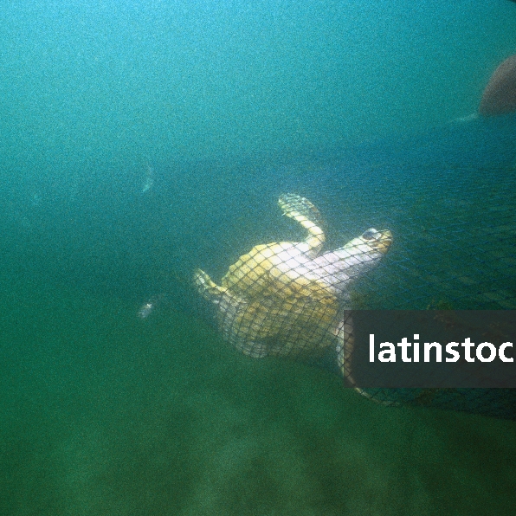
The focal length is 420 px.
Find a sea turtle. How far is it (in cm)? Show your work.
Pixel: (291, 287)
Endpoints: (223, 332), (386, 230)
Span in pixels = √((386 - 223)² + (332 - 230)²) = 192 px
True span ≈ 78.0 cm
Depth = focal length · true span / span in pixels = 420 · 78.0 / 192 = 170.6 cm
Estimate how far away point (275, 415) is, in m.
1.723
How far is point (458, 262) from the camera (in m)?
1.749
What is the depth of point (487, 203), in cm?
179.3
